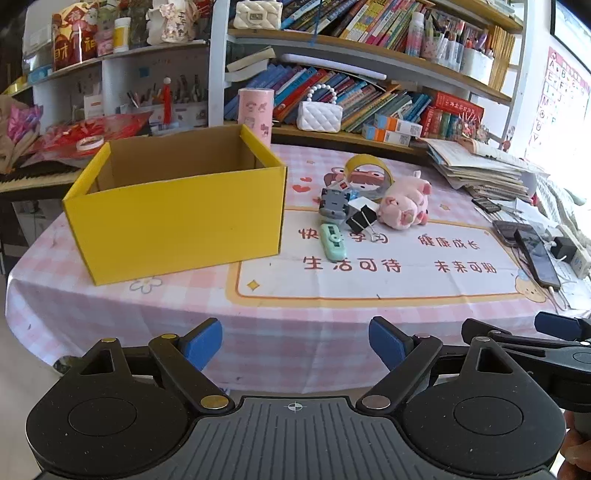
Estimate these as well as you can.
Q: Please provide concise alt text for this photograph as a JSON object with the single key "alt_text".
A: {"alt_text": "A robotic gripper faces a cloth-covered table holding an open box and several small objects, with bookshelves behind."}
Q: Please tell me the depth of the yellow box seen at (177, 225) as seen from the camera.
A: Looks like 27.0 centimetres.
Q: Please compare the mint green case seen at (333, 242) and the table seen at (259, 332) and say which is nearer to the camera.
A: It looks like the table is nearer.
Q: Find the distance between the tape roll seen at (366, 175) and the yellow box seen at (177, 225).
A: approx 47.9 centimetres
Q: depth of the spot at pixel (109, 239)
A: Roughly 24.3 centimetres from the viewpoint.
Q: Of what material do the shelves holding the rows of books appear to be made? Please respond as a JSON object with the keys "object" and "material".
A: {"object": "bookshelves", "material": "wood"}
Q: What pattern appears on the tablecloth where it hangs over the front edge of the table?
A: A pink and white check
